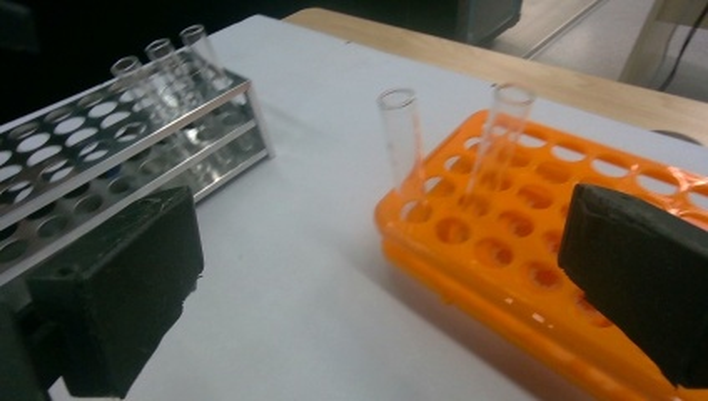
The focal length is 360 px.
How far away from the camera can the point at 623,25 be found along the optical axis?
6.118 feet

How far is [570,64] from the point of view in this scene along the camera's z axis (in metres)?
1.661

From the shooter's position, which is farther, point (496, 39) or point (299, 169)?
point (496, 39)

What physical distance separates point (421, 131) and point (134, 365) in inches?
11.45

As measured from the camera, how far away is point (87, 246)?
6.0cm

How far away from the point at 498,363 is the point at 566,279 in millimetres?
57

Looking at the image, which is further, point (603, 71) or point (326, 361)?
point (603, 71)

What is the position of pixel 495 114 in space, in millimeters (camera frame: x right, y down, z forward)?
(58, -35, 147)

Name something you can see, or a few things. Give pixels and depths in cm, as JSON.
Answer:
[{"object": "orange rack", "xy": [501, 251], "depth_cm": 17.4}]

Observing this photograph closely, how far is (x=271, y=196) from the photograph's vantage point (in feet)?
0.935

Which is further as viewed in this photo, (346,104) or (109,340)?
(346,104)

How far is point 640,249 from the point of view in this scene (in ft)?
0.215

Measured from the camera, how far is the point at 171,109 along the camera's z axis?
9.79 inches

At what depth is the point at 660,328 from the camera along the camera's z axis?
0.063 metres

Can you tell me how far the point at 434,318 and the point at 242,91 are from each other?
20.4 cm

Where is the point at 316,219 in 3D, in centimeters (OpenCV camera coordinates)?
(-2.7, 1.4, 26.3)

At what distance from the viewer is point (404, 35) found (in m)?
0.499

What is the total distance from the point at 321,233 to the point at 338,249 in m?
0.019
